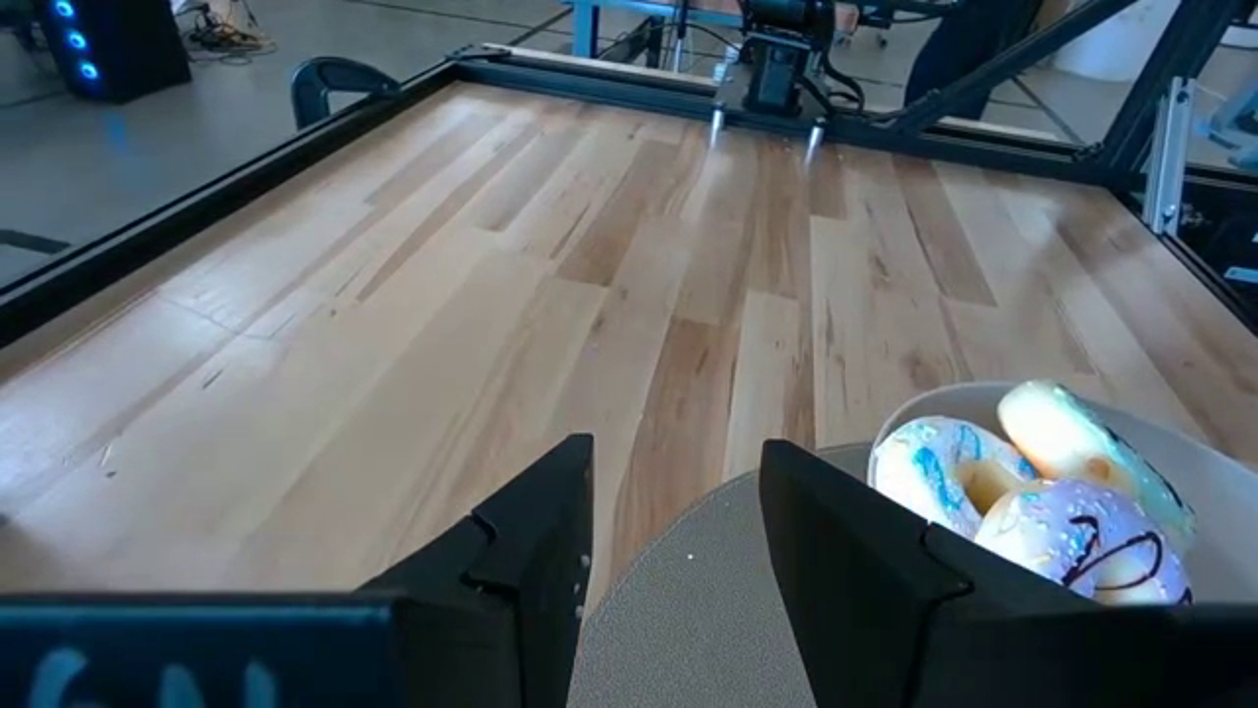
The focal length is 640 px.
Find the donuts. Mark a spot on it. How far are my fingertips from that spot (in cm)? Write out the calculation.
Where the fingertips would meet: at (692, 472), depth ≈ 11.0 cm
Donuts: at (1032, 488), depth ≈ 21.0 cm
Ahead = object depth − fingertip depth = 21.0 − 11.0 = 10.0 cm
Right of the fingertips ≈ 12.3 cm
Down from the fingertips ≈ 2.4 cm
Total distance = √(ahead² + right² + down²) = √(10.0² + 12.3² + 2.4²) = 16.0 cm
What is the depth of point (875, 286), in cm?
45.2
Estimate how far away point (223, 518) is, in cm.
25.5
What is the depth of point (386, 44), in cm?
365.4
